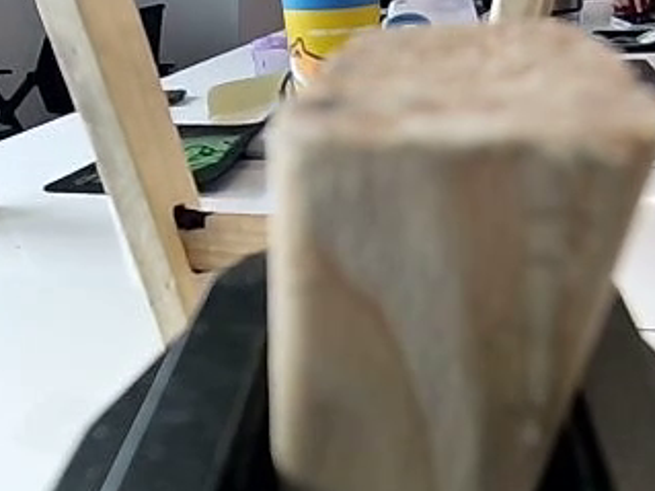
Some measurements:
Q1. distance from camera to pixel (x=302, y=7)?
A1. Roughly 19.8 in from the viewpoint.

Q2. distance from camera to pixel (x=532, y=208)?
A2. Roughly 2.1 in from the viewpoint.

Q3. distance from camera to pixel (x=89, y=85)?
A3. Roughly 9.1 in from the viewpoint.

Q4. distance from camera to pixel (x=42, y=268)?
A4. Roughly 22.6 in from the viewpoint.

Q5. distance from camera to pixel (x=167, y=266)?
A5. Roughly 10.1 in from the viewpoint.

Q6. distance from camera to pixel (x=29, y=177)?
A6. Roughly 32.0 in from the viewpoint.

